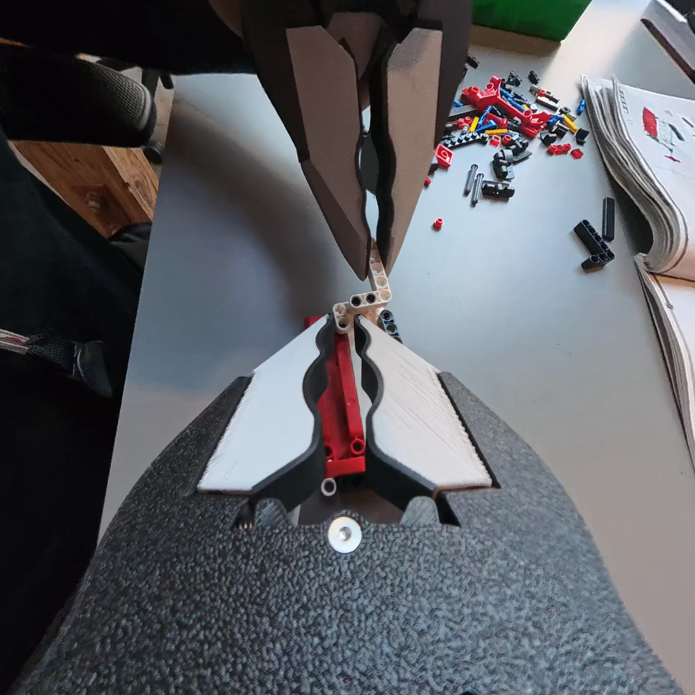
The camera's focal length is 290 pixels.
(1) Please give distance of the spot at <37, 428> from the spot at <128, 74>. Measure in metres. Answer in a sentence.
Solution: That's roughly 1.474 m.
(2) Give the depth of the spot at <45, 247> relative to the camera. Measure in metres. Tell me briefly.
Solution: 0.149 m from the camera.
(3) How far away from the viewer does the spot at <234, 341> sit? Measure in metres. Tell me briefly.
Solution: About 0.169 m from the camera.
(4) How far is the spot at <285, 93> from the spot at <45, 247>? Measure in metres. Tell me briefly.
Solution: 0.143 m or so.
(5) Would you say the spot at <383, 203> sits under 0.06 m away from the camera? (Y/N)
Solution: N
(6) What depth would a depth sensor at the camera report for the spot at <37, 428>? Measure in metres. Tell me briefly.
Solution: Roughly 0.127 m.
(7) Is the spot at <128, 74> in excess of 2.4 m from the lens? (Y/N)
Solution: N
(8) Need depth of the spot at <285, 93> from the camera. Measure in metres. Tell me briefly.
Solution: 0.113 m.
